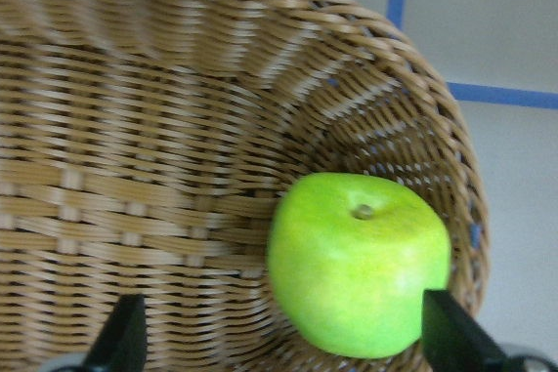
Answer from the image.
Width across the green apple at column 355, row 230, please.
I'd say 7.9 centimeters.
